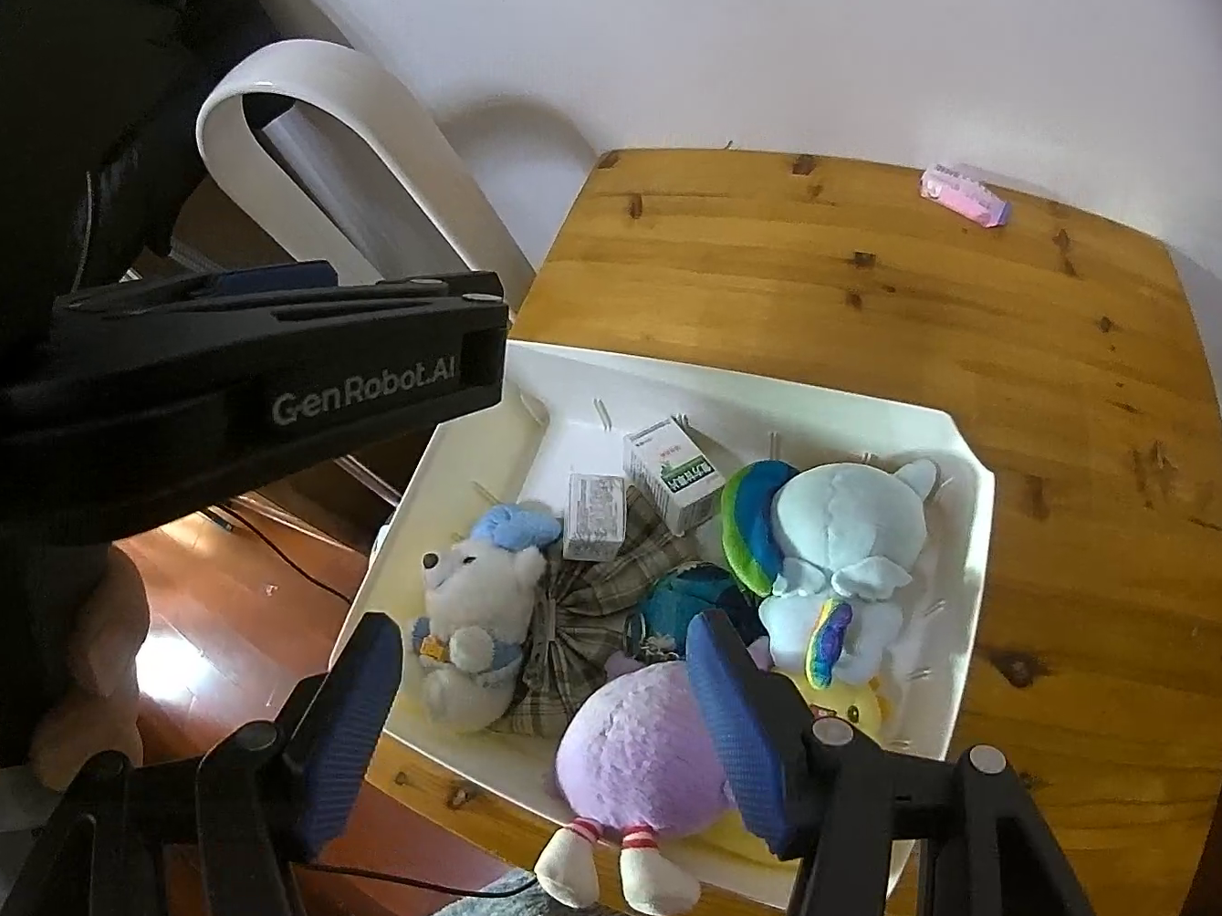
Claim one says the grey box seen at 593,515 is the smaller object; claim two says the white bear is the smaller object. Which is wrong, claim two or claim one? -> Claim two.
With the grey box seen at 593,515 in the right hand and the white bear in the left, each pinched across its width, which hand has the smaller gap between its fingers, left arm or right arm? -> Right arm.
